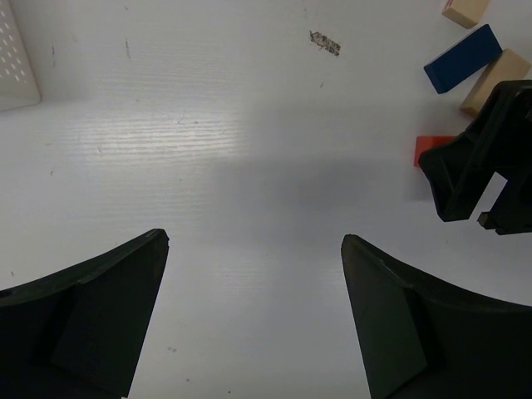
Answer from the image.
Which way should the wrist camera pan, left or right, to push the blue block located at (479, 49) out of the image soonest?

Left.

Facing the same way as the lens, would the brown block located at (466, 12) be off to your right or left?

Right.

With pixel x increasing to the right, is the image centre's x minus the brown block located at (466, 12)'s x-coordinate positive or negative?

Negative.

